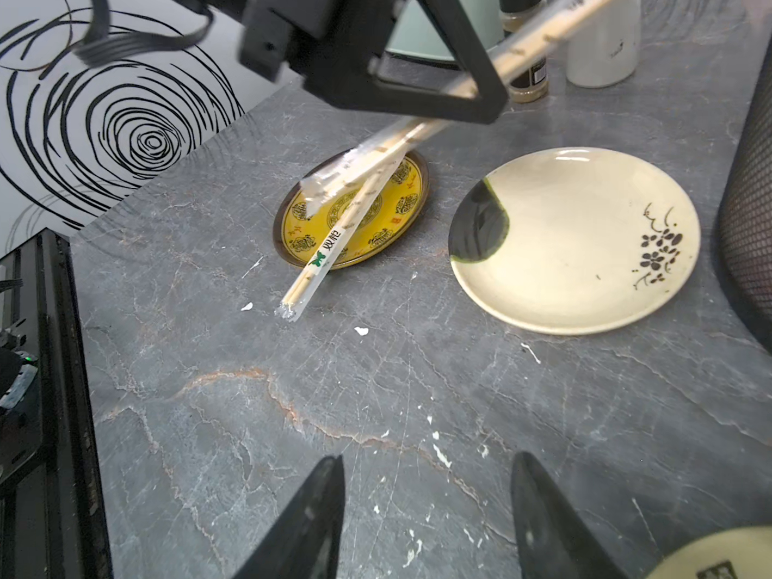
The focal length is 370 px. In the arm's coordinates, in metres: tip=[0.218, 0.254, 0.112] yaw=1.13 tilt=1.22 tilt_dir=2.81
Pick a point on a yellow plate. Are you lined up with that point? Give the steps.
Yellow plate: pixel (300, 233)
Where the gripper would land if it went straight down: (491, 537)
Offset right in the picture ≈ -0.152 m
Offset up in the picture ≈ 0.220 m
Picture right, in the arm's axes = (cos(yaw), sin(yaw)) = (cos(1.13), sin(1.13)) = (0.427, 0.904)
Picture up, in the arm's axes = (-sin(yaw), cos(yaw)) = (-0.904, 0.427)
Move = offset right · picture right + offset up · picture up = -0.152 · (0.427, 0.904) + 0.220 · (-0.904, 0.427) = (-0.264, -0.043) m
Target = tip + move = (0.218, 0.254) + (-0.264, -0.043) = (-0.046, 0.211) m
Distance to move = √((-0.264)² + (-0.043)²) = 0.267 m
Lined up (within 0.02 m)? 0.267 ≥ 0.02, so no
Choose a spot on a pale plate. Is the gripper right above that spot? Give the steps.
Pale plate: pixel (557, 260)
Where the gripper would land if it went straight down: (491, 537)
Offset right in the picture ≈ 0.060 m
Offset up in the picture ≈ 0.139 m
Picture right, in the arm's axes = (cos(yaw), sin(yaw)) = (cos(1.13), sin(1.13)) = (0.427, 0.904)
Picture up, in the arm's axes = (-sin(yaw), cos(yaw)) = (-0.904, 0.427)
Move = offset right · picture right + offset up · picture up = 0.060 · (0.427, 0.904) + 0.139 · (-0.904, 0.427) = (-0.100, 0.114) m
Target = tip + move = (0.218, 0.254) + (-0.100, 0.114) = (0.118, 0.368) m
Distance to move = √((-0.100)² + 0.114²) = 0.152 m
Lined up (within 0.02 m)? 0.152 ≥ 0.02, so no
